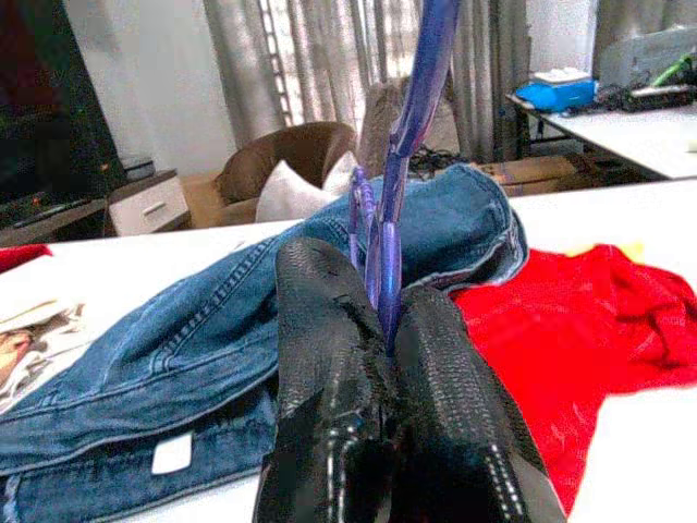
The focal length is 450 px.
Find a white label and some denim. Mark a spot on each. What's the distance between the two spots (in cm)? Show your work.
White label: pixel (172, 452), depth: about 26.0 cm
Denim: pixel (187, 364), depth: about 28.7 cm
Difference in the image plane: about 4.5 cm
Depth difference = 28.7 - 26.0 = 2.7 cm
Straight-line distance = sqrt(difference in the image plane^2 + depth difference^2) = sqrt(4.5^2 + 2.7^2) = 5.2 cm
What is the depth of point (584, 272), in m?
0.26
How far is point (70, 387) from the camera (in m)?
0.29
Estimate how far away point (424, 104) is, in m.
0.06
